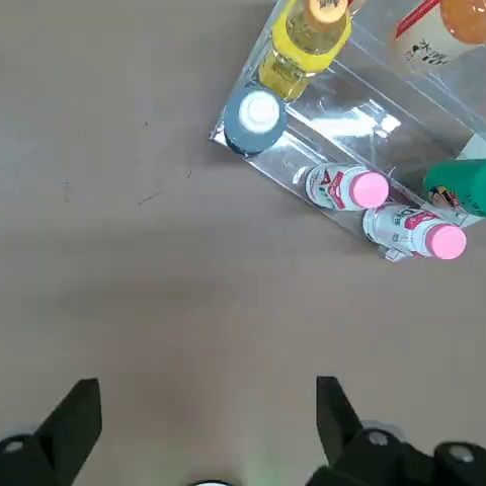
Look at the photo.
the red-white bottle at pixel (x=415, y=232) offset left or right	right 227 mm
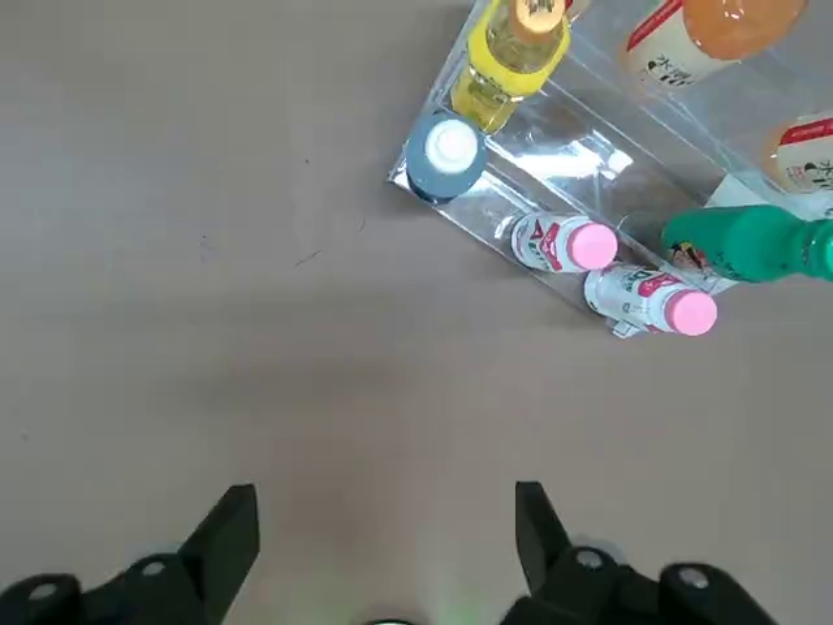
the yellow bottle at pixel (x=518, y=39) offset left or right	right 69 mm
